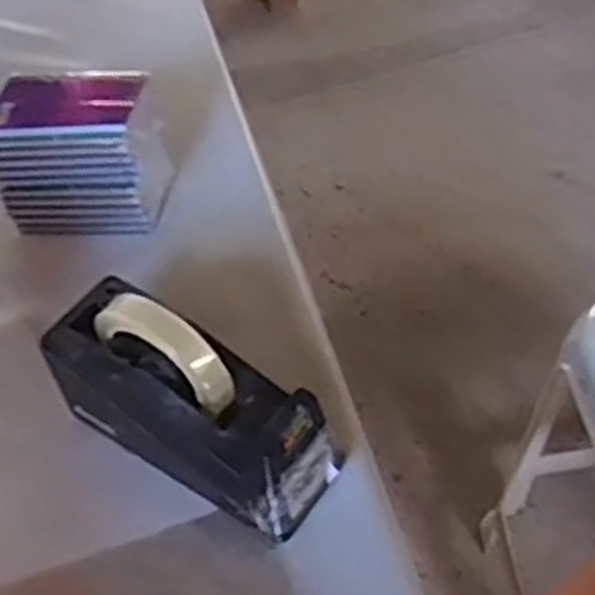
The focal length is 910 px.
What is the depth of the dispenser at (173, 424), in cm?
61.7
